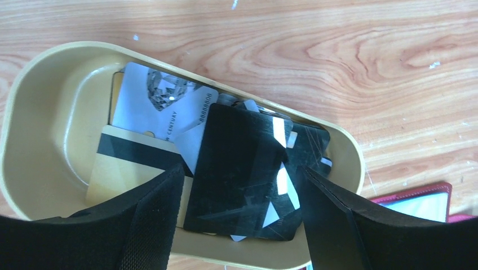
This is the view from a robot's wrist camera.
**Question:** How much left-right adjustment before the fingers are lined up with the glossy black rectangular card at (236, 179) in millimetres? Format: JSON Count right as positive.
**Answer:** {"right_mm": -3}

